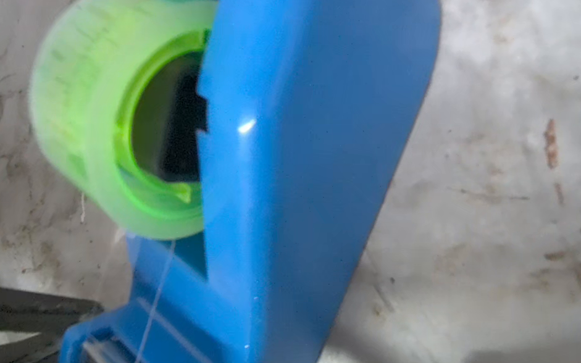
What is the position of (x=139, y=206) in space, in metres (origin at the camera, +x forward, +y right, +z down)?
(0.073, -0.025, 0.004)

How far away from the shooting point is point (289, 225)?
3.07 inches

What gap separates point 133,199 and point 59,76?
0.067 ft

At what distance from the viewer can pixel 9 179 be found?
231 millimetres

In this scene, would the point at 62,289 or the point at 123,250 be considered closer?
the point at 123,250

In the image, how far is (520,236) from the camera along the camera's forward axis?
0.09 meters

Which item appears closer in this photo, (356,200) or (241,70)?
(241,70)

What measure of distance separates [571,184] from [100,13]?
0.09m

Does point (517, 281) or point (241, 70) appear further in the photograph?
point (517, 281)

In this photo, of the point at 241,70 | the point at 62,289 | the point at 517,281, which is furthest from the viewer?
the point at 62,289

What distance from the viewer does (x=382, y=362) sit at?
0.10 m

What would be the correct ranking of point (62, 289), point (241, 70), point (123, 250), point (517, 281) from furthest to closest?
point (62, 289) > point (123, 250) > point (517, 281) > point (241, 70)

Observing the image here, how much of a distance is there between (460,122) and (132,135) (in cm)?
6.9

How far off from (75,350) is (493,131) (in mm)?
106

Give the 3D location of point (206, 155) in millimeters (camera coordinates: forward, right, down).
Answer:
(72, -14, -4)

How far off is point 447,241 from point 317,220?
0.03 metres

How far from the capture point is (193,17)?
0.07 meters

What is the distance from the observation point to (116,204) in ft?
0.24

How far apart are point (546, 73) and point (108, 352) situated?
0.370 feet

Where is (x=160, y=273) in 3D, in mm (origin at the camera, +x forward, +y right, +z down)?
(103, -30, 20)

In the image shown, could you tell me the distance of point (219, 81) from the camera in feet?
0.22

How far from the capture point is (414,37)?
0.09 metres

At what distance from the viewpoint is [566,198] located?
0.08 m
